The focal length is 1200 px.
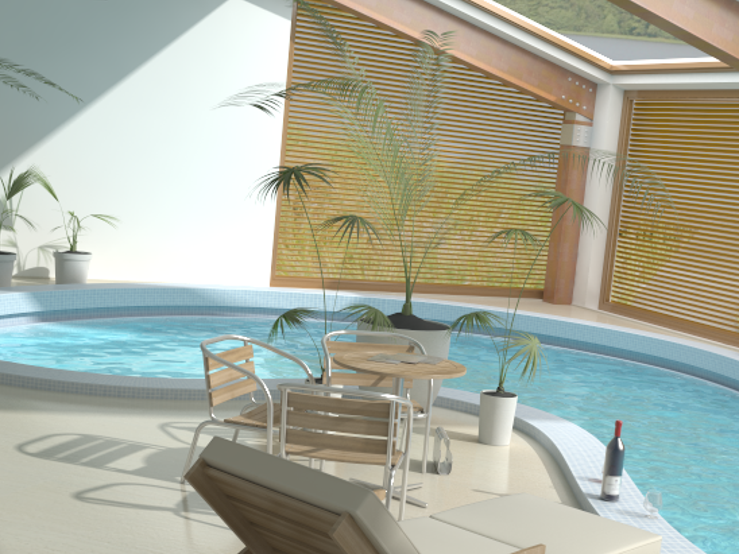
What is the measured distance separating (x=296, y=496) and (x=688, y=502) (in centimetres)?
487

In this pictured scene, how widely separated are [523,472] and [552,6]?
15623 millimetres

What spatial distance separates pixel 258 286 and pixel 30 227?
2.62 m

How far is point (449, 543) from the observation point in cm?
421

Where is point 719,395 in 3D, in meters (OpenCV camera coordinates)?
(3.54, 1.20, 11.80)

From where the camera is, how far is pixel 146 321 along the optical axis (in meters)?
13.2

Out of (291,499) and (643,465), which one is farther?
(643,465)

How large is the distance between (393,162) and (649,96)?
8562 mm

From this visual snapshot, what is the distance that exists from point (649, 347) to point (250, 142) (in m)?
5.38

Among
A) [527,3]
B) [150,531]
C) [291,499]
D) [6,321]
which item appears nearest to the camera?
[291,499]

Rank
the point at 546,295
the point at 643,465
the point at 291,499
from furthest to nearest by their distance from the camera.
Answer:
the point at 546,295 → the point at 643,465 → the point at 291,499

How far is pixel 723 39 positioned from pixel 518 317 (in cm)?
461

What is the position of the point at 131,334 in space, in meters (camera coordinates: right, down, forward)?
(-2.37, 0.59, 12.28)

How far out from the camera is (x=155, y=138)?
14.3 metres

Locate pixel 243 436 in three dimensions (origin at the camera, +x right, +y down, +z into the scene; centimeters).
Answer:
(-76, 98, 740)

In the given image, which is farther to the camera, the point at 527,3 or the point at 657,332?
the point at 527,3

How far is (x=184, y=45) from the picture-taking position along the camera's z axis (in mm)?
14285

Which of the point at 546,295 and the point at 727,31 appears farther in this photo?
the point at 546,295

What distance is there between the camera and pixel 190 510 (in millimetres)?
5832

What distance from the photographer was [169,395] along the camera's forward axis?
824 cm

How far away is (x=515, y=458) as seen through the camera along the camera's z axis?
24.2 feet

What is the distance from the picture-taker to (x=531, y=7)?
21.4 meters

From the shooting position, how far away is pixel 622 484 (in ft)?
21.8
